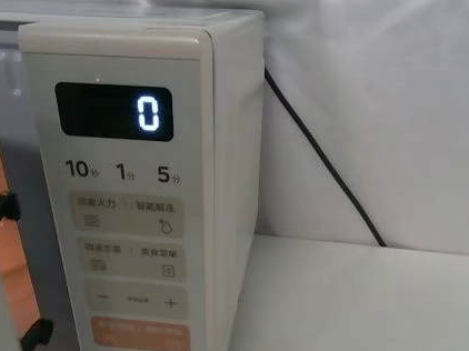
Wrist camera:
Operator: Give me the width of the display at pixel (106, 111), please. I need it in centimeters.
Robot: 2 cm or so.
